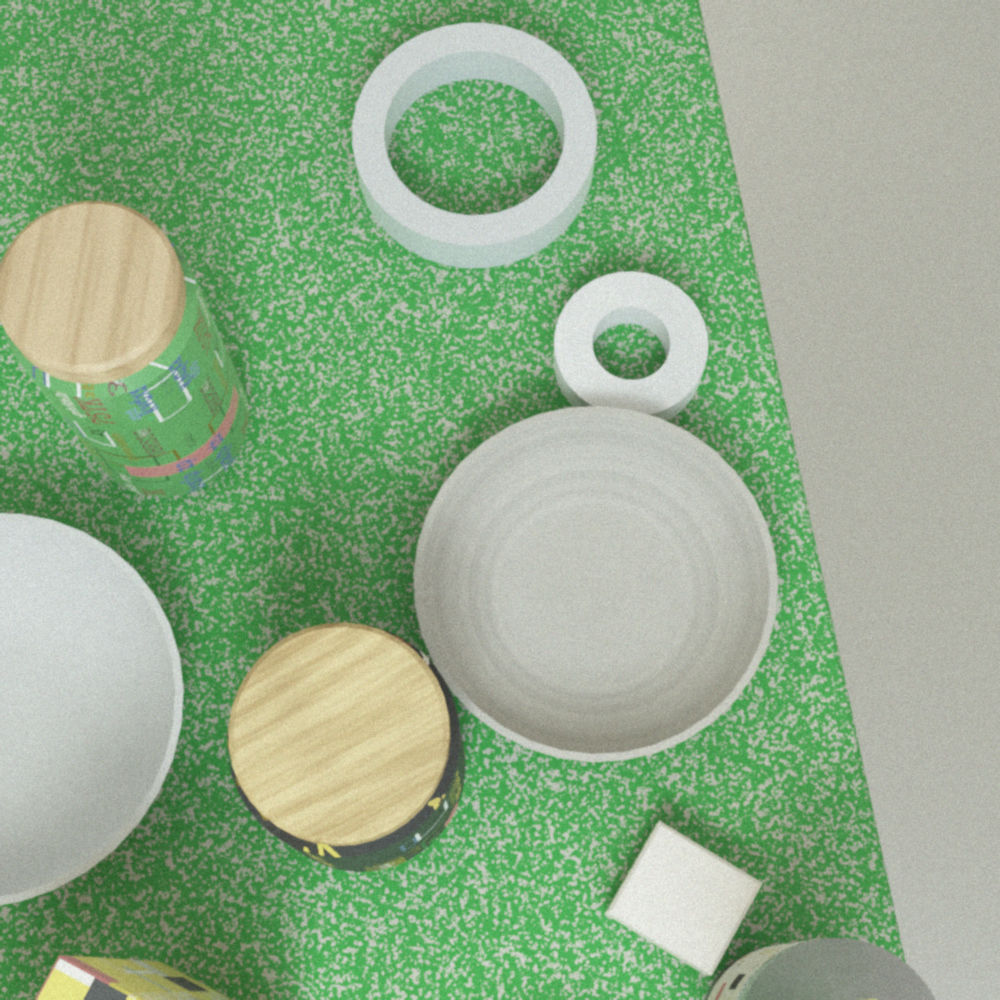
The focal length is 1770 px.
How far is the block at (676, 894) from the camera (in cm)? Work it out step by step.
True size ≈ 4.5 cm
Endpoints: (631, 867), (735, 930)
Size in the image = √((735 - 631)² + (930 - 867)²) = 122 px
Depth = focal length × true size / size in the image = 1770 × 4.5 / 122 = 65.3 cm
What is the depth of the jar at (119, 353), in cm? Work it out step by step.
True size ≈ 6.6 cm
Endpoints: (53, 405), (200, 290)
Size in the image = √((200 - 53)² + (405 - 290)²) = 187 px
Depth = focal length × true size / size in the image = 1770 × 6.6 / 187 = 62.5 cm
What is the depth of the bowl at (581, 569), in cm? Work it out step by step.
True size ≈ 14.1 cm
Endpoints: (468, 456), (723, 711)
Size in the image = √((723 - 468)² + (711 - 456)²) = 361 px
Depth = focal length × true size / size in the image = 1770 × 14.1 / 361 = 69.1 cm
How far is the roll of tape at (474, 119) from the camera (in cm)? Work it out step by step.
True size ≈ 10.6 cm
Endpoints: (474, 23), (474, 267)
Size in the image = 267 - 23 = 244 px
Depth = focal length × true size / size in the image = 1770 × 10.6 / 244 = 76.9 cm
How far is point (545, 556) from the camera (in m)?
0.713
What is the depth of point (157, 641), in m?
0.675
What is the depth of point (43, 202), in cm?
75.9
